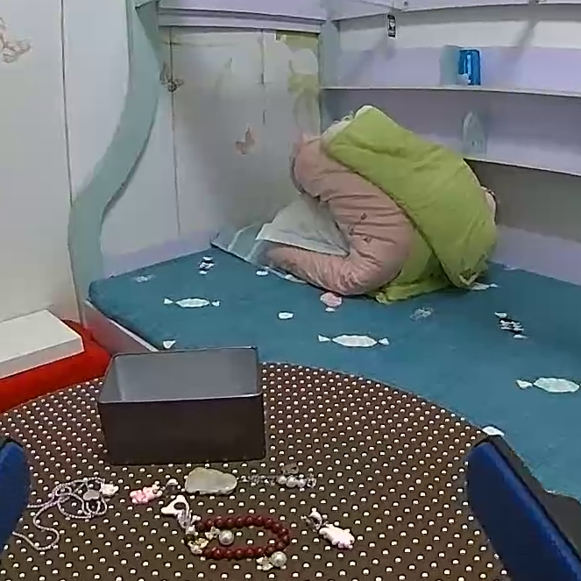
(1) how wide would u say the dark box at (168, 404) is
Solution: About 140 mm
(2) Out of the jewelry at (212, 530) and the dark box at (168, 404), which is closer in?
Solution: The jewelry
